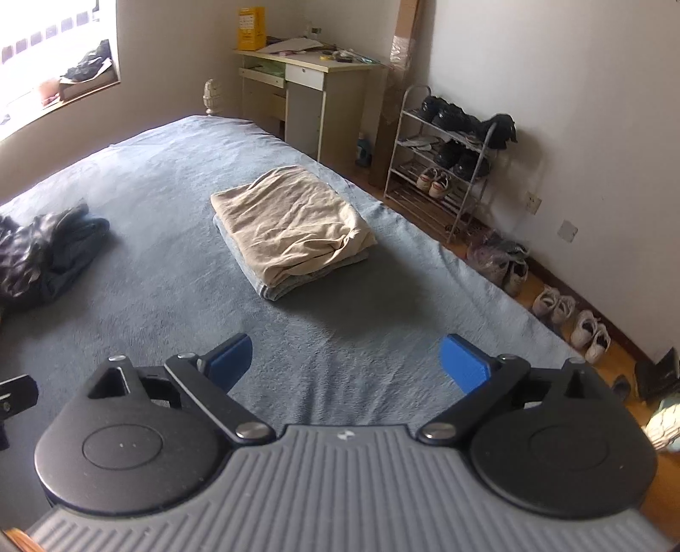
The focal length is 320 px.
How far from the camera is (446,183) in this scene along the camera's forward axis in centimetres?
138.2

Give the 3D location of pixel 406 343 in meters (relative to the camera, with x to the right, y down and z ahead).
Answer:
(0.092, 0.118, 0.469)

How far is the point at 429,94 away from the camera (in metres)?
1.313

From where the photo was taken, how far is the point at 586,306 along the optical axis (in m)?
1.226

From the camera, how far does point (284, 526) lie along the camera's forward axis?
0.032 metres

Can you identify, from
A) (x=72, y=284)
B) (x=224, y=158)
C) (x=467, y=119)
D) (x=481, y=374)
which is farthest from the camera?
(x=467, y=119)

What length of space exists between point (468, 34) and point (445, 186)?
2.418 ft

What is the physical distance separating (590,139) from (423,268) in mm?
1033

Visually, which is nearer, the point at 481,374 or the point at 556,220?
the point at 481,374

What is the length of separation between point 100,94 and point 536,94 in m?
2.132

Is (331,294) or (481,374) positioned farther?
(331,294)

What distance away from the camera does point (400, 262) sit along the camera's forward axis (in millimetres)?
596

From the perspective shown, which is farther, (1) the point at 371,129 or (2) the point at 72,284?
(1) the point at 371,129

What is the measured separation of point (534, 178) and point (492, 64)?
0.538 meters

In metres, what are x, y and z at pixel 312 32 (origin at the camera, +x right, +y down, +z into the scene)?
(-0.198, -1.405, 1.520)

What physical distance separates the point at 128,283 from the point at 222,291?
0.637ft

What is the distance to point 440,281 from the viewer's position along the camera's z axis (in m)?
0.573

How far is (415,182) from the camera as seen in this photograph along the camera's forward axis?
1.420 metres

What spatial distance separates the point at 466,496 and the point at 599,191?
1.446m

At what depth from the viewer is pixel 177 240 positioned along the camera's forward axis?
22.19 inches

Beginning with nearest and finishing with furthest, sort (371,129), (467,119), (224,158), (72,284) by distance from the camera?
(72,284) → (224,158) → (467,119) → (371,129)

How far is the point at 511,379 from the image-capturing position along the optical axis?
0.233ft

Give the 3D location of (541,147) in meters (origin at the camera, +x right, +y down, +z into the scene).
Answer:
(0.832, -0.506, 1.091)
